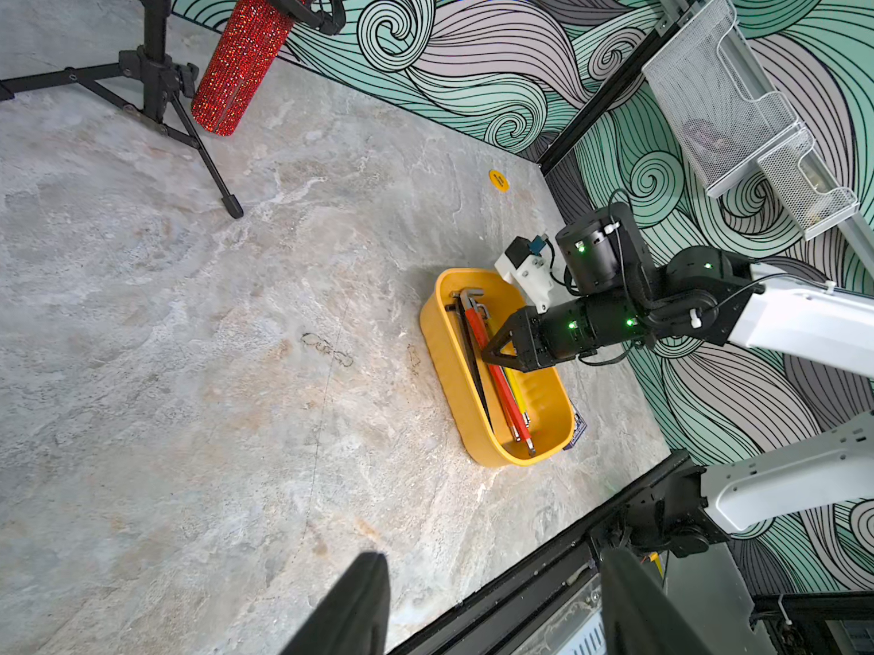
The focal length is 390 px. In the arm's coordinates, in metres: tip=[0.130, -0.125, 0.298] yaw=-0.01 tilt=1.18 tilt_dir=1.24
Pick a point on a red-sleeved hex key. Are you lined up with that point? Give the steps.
Red-sleeved hex key: pixel (502, 381)
Going straight down, the gripper lands at: (256, 610)
Gap right in the image ≈ 0.224 m
Gap up in the image ≈ 0.254 m
Image right, in the arm's axes = (cos(yaw), sin(yaw)) = (cos(-0.01), sin(-0.01)) = (1.000, -0.010)
Image up, in the arm's axes = (-sin(yaw), cos(yaw)) = (0.010, 1.000)
Move = gap right × image right + gap up × image up = 0.224 × (1.000, -0.010) + 0.254 × (0.010, 1.000) = (0.227, 0.252) m
Goal = tip + move = (0.130, -0.125) + (0.227, 0.252) = (0.357, 0.127) m
Distance to move = √(0.227² + 0.252²) = 0.339 m
Lined up (within 0.02 m)? 0.339 ≥ 0.02, so no
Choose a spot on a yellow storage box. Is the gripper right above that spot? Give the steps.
Yellow storage box: pixel (451, 381)
Going straight down, the gripper lands at: (256, 610)
Gap right in the image ≈ 0.139 m
Gap up in the image ≈ 0.222 m
Image right, in the arm's axes = (cos(yaw), sin(yaw)) = (cos(-0.01), sin(-0.01)) = (1.000, -0.010)
Image up, in the arm's axes = (-sin(yaw), cos(yaw)) = (0.010, 1.000)
Move = gap right × image right + gap up × image up = 0.139 × (1.000, -0.010) + 0.222 × (0.010, 1.000) = (0.141, 0.221) m
Goal = tip + move = (0.130, -0.125) + (0.141, 0.221) = (0.271, 0.096) m
Distance to move = √(0.141² + 0.221²) = 0.262 m
Lined up (within 0.02 m)? 0.262 ≥ 0.02, so no
